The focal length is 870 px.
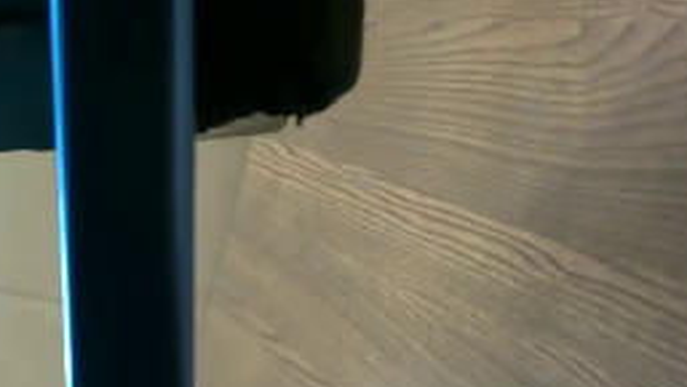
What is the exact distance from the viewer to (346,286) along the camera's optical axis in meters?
0.696

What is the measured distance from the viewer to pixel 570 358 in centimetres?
47.5

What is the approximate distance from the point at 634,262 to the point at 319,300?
328 millimetres

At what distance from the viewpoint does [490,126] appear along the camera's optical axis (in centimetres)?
57.1

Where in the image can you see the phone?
(121,158)

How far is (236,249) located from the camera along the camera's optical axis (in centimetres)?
91.9

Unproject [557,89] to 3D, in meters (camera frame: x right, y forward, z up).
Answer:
(0.117, 0.521, 0.060)

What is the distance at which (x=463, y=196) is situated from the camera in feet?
1.913

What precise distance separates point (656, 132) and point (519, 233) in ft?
0.341

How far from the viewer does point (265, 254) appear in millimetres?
850

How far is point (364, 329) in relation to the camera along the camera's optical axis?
0.659 meters

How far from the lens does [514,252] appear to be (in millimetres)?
528

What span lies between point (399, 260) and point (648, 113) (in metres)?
0.223

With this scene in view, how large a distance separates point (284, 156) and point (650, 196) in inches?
17.92

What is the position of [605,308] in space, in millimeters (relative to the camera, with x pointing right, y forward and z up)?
(124, 462, -56)
